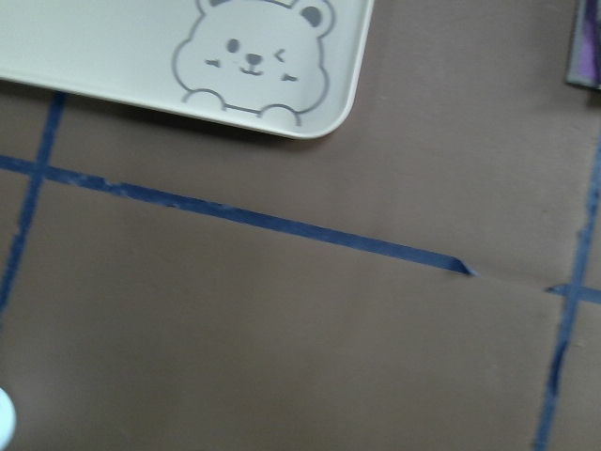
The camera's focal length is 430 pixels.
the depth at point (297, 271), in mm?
309 mm
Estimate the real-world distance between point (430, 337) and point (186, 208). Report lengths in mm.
197 mm
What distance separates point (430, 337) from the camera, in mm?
309 mm
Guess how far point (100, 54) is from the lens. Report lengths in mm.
311 mm
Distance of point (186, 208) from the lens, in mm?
309 mm
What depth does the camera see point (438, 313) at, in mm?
311 mm
